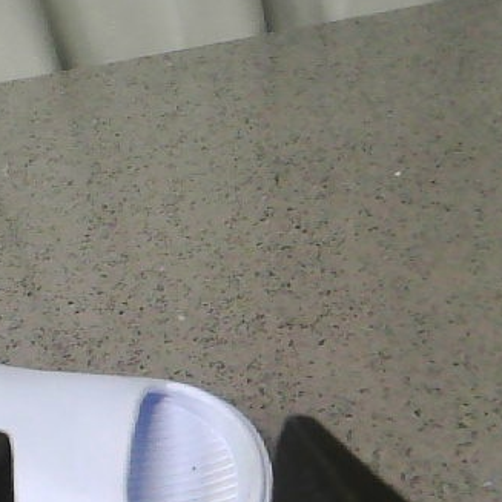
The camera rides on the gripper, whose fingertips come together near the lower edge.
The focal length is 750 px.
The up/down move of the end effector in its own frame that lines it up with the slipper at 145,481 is 10.0 cm down.
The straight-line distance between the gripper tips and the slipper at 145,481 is 16.9 cm.
